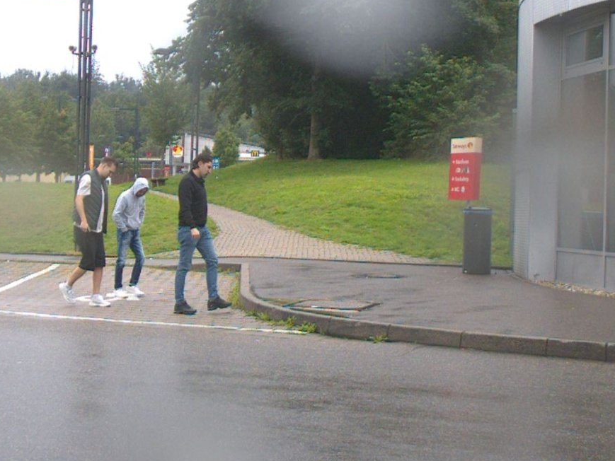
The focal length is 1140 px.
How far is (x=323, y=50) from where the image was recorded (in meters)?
44.4

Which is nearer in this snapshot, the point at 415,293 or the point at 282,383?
the point at 282,383

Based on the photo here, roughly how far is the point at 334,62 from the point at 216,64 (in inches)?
243

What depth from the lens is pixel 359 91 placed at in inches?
1856

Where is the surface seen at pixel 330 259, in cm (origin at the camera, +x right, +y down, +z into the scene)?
(38, 47, 2000)

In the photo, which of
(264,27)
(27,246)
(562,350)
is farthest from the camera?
(264,27)

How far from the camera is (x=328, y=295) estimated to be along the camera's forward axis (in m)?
14.3

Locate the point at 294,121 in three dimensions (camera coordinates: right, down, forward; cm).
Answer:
(-58, -459, 5075)

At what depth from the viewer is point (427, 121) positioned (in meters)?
41.6

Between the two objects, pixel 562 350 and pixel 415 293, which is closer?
pixel 562 350

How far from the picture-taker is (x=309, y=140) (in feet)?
154

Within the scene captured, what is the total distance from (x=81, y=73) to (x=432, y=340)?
13544mm

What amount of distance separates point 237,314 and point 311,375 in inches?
176

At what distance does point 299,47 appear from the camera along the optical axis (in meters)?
46.3

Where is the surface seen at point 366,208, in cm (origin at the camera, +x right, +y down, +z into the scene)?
(147, -51, 2893)

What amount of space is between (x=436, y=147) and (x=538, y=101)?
24722 mm

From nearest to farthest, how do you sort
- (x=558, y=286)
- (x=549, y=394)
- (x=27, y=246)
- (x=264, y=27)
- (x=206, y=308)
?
(x=549, y=394)
(x=206, y=308)
(x=558, y=286)
(x=27, y=246)
(x=264, y=27)

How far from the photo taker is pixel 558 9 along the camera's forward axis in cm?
1639

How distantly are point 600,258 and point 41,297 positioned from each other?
7697 millimetres

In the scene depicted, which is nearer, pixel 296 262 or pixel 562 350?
pixel 562 350

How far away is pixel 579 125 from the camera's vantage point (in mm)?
17362

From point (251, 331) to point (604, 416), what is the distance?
4.64 metres

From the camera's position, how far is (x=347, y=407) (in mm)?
8027
